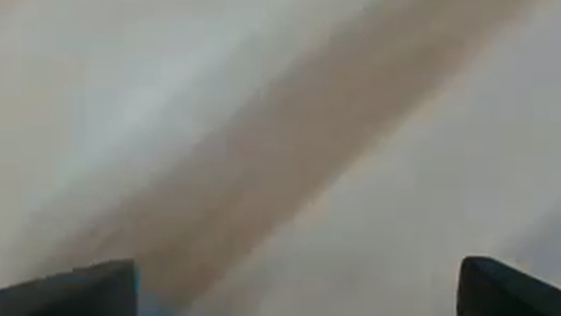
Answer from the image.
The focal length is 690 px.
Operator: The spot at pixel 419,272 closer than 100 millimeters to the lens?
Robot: no
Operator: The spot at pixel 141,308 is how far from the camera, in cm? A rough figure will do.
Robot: 17 centimeters from the camera.
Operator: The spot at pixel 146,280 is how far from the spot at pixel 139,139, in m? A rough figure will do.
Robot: Best guess: 0.04 meters.
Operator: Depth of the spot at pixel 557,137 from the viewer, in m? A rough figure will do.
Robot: It's about 0.19 meters away.
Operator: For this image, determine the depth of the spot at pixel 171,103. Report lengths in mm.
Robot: Looks like 178 millimeters.
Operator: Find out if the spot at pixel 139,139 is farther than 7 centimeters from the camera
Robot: yes
